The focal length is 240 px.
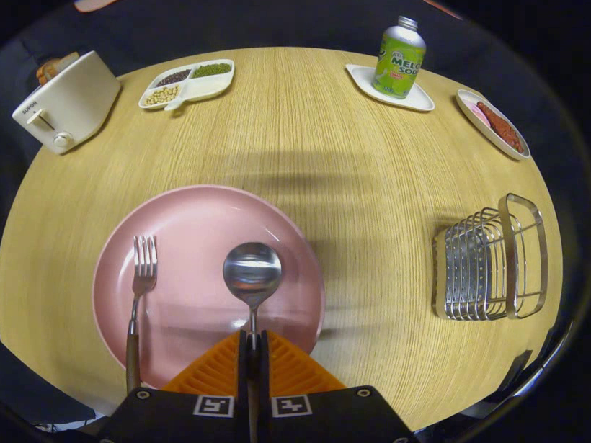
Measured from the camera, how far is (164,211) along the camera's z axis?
0.643 ft

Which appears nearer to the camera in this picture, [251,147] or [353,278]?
[353,278]

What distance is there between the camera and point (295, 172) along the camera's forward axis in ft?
0.78

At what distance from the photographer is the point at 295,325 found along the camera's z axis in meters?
0.17

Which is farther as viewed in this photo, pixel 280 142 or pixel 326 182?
pixel 280 142

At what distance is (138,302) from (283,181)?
0.19 meters

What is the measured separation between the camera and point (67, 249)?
7.44 inches

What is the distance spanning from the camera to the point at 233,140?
25.6 cm

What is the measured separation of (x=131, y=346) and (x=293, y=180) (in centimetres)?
23.0

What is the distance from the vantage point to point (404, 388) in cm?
15.4

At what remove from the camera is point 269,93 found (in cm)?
29.6

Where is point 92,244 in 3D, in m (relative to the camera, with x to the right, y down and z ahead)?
(-0.229, 0.026, 0.195)

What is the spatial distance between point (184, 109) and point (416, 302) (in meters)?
0.40

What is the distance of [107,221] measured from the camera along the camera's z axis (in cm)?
20.8

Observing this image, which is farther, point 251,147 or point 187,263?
point 251,147

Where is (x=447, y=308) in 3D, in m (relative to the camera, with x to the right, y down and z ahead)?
(0.138, 0.081, 0.163)

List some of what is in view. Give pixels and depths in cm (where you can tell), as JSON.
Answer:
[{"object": "green bottle", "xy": [398, 57]}, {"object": "white toaster", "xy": [69, 104]}, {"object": "wire cutlery holder", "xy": [489, 263]}, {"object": "metal spoon", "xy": [252, 272], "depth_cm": 15.3}, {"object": "fork", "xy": [138, 294], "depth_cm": 16.4}, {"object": "pink plate", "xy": [191, 222], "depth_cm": 20.4}]

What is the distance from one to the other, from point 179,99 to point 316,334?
36.6 cm
